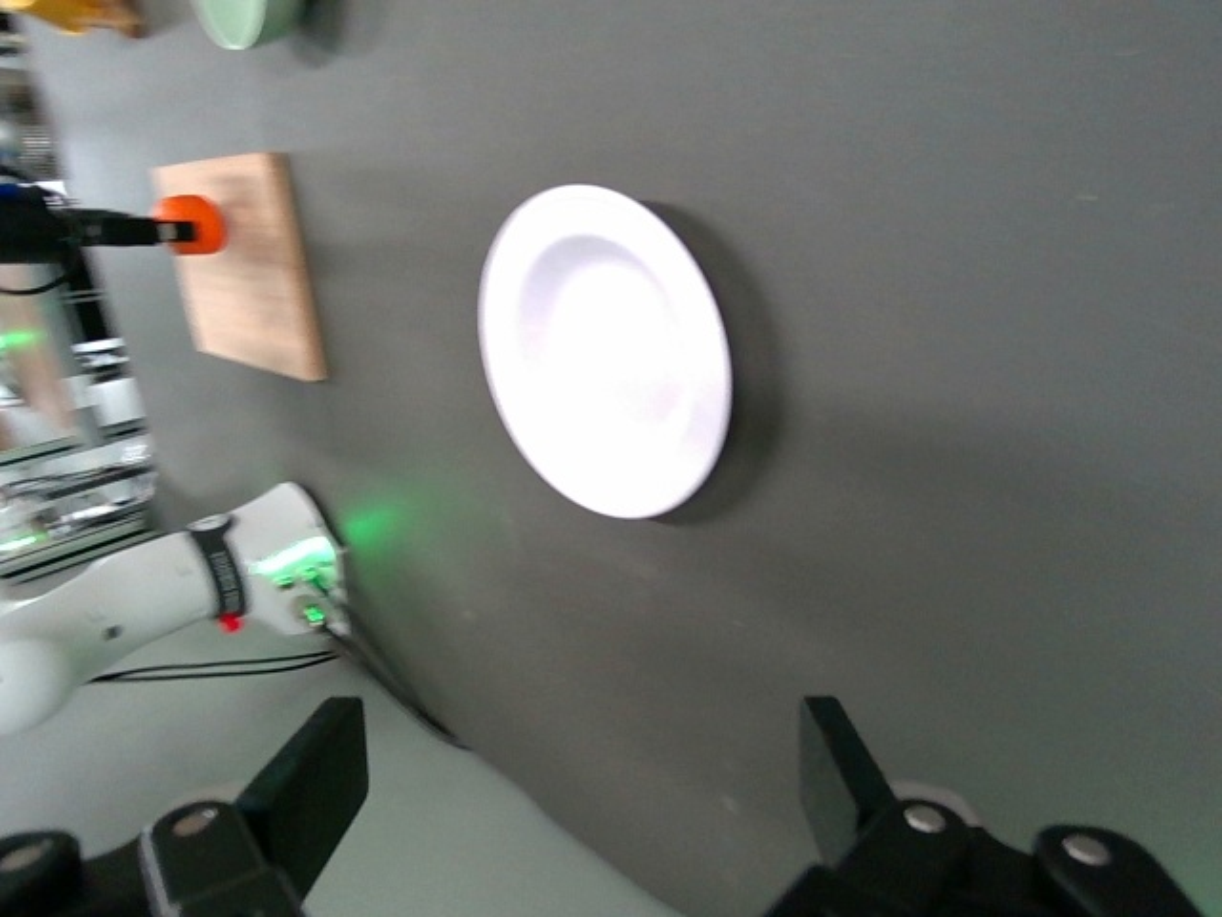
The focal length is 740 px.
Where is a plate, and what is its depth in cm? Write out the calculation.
Position in the image: (602, 352)
Edges: (551, 189), (659, 515)
Size in the image = sqrt((659 - 551)^2 + (515 - 189)^2) = 343 px
True size ≈ 21.7 cm
Distance from the camera = focal length * true size / size in the image = 740 * 21.7 / 343 = 46.8 cm
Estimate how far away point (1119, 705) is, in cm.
35.7
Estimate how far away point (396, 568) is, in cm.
84.0
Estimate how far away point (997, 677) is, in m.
0.395
